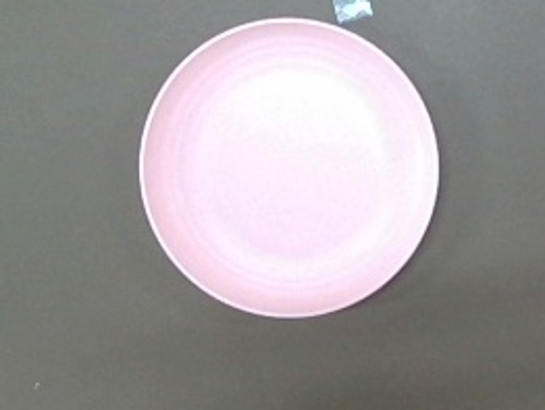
Where along the depth axis is the point at (423, 136), counting from the camera? In cm, please.
52.9
How far is the point at (435, 80) from me, looking through this camera? In cm, please.
53.7
How much distance separates the camera from the point at (317, 127)? In cm, please.
54.8
